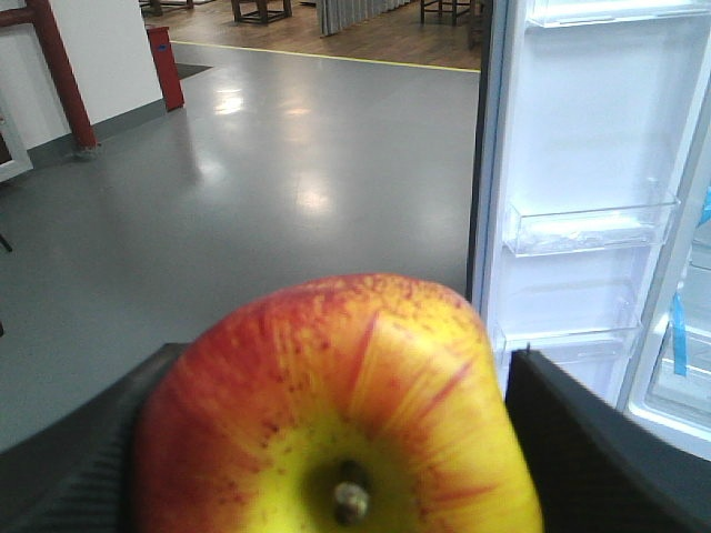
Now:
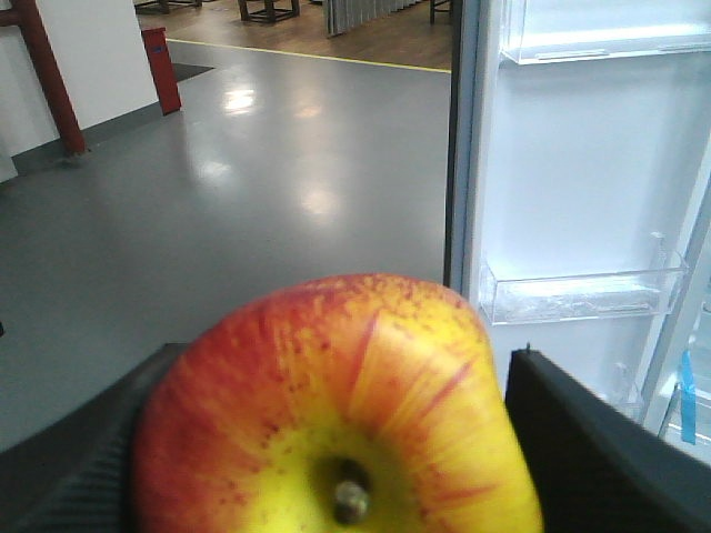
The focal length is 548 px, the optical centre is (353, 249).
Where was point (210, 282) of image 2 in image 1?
[229, 262]
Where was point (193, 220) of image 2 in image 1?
[207, 207]
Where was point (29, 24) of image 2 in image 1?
[42, 23]
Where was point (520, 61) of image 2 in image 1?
[545, 25]
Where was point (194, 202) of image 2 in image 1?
[207, 191]
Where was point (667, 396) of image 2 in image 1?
[660, 334]
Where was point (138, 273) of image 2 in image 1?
[159, 255]
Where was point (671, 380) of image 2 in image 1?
[664, 319]
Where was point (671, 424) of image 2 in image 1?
[665, 359]
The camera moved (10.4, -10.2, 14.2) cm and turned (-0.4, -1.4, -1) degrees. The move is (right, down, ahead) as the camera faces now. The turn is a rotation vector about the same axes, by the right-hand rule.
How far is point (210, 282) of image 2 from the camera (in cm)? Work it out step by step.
Same point in image 1: (229, 262)
Lens distortion: small
Without the rotation = (229, 262) rotated by (0.4, 1.4, 1) degrees = (243, 256)
Shift in x = 243 - 210 = 33 px
Pixels from centre = 243 - 353 = -110 px
Depth = (focal length * move right - pixels from centre * move ahead) / shift = (548 * 10.4 - (-110) * 14.2) / 33 = (5699.2 - (-1562)) / 33 = 7261.2 / 33 = 220.0 cm
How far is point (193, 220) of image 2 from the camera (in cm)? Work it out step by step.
Same point in image 1: (207, 207)
Lens distortion: small
Without the rotation = (207, 207) rotated by (0.4, 1.4, 1) degrees = (222, 201)
Shift in x = 222 - 193 = 29 px
Pixels from centre = 222 - 353 = -131 px
Depth = (focal length * move right - pixels from centre * move ahead) / shift = (548 * 10.4 - (-131) * 14.2) / 29 = (5699.2 - (-1860.2)) / 29 = 7559.4 / 29 = 260.7 cm
